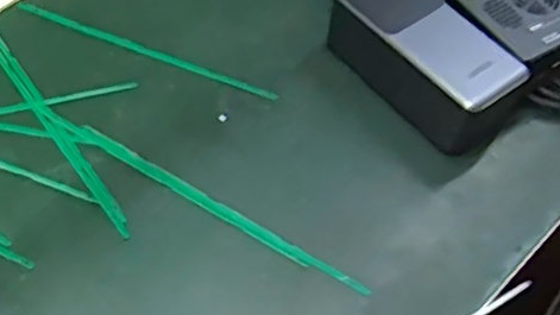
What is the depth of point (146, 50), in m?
0.487
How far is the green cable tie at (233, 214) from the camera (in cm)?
42.2
